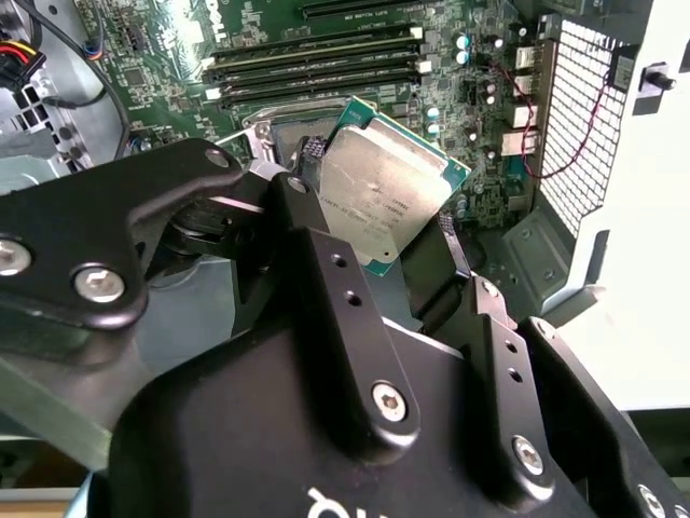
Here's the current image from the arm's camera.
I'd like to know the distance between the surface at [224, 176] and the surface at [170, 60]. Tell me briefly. roughly 25.2 centimetres
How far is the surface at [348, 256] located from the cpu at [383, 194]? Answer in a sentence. My estimate is 5.6 centimetres.
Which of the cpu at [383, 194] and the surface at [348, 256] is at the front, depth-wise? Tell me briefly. The surface at [348, 256], by the look of it.
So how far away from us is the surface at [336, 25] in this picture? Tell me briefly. About 28.5 centimetres.
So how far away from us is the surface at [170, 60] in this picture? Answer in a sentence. It's 30.2 centimetres away.
